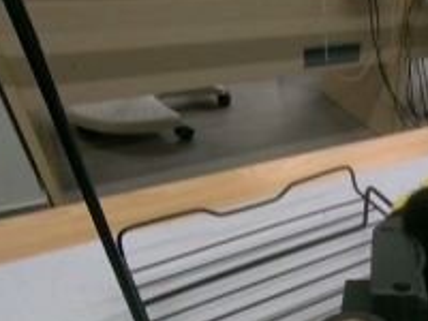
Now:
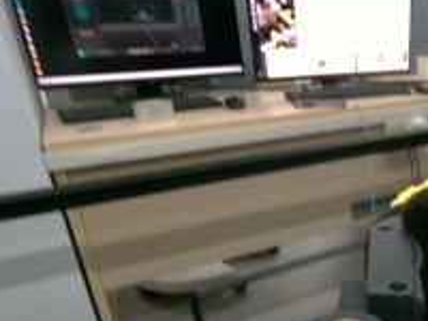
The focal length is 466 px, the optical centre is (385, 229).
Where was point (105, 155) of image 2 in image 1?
out of view
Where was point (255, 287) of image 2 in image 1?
[203, 135]
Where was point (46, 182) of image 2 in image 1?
out of view
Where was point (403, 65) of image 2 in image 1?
out of view
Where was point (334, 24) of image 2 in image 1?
out of view
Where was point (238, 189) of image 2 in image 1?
[175, 12]
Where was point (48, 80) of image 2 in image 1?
out of view
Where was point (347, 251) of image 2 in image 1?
[302, 109]
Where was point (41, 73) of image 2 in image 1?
out of view
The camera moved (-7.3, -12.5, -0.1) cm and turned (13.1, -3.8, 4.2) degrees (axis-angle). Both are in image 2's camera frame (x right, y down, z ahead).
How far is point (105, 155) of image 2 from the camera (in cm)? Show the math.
Same point in image 1: out of view, so can't triangulate
Estimated depth: about 110.9 cm
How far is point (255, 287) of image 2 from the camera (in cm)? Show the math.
Same point in image 1: (203, 135)
Lens distortion: small
Corrected for the turn = (203, 135) rotated by (-13.1, 3.8, -4.2) degrees = (238, 256)
Disparity in y = 256 - 287 = -31 px
Pixels from centre = 256 - 229 = 27 px
Depth = (focal length * move down - pixels from centre * move ahead) / disparity = (466 * (-12.5) - 27 * (-0.1)) / (-31) = (-5825 - (-2.7)) / (-31) = -5822.3 / (-31) = 187.8 cm
